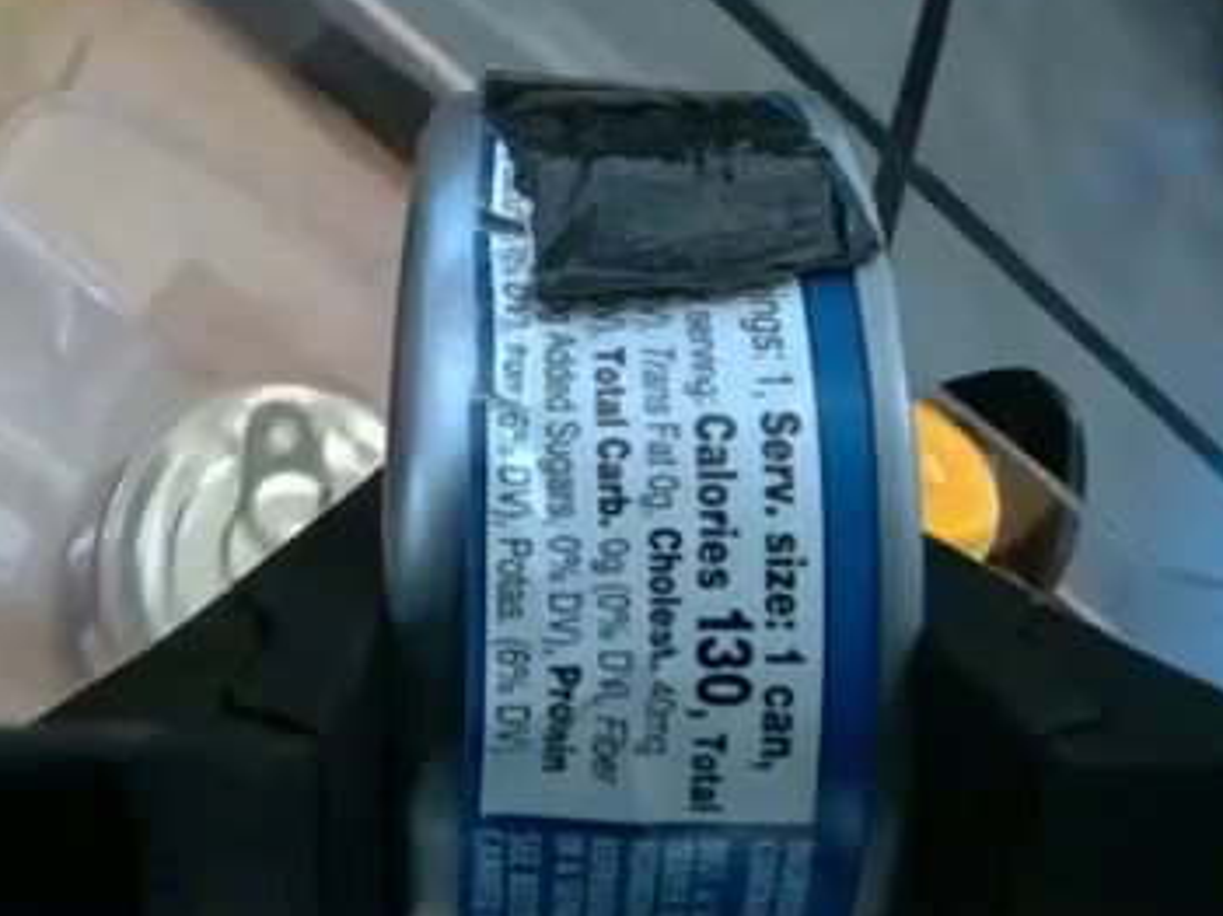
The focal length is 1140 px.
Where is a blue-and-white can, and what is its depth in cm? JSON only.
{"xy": [644, 477], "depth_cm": 7.0}
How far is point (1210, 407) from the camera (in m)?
2.416
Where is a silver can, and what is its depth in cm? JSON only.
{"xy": [225, 529], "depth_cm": 24.1}
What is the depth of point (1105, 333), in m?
2.274
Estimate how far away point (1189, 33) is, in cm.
300.7
